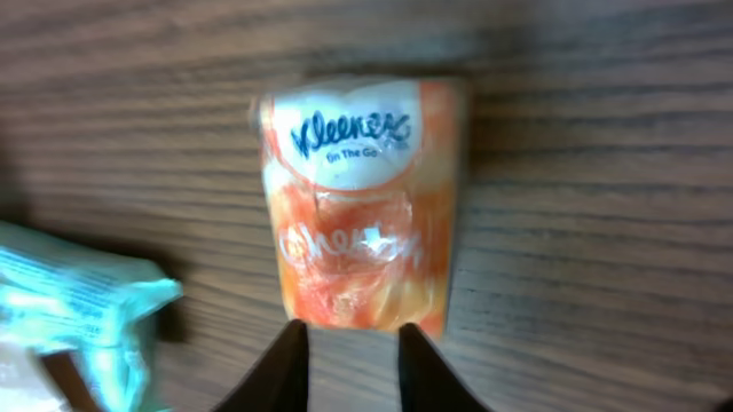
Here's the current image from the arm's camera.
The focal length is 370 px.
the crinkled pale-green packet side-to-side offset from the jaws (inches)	left by 4
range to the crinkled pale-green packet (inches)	6
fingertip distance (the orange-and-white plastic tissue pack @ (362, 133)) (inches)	2
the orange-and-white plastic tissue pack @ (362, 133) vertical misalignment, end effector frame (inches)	up by 2
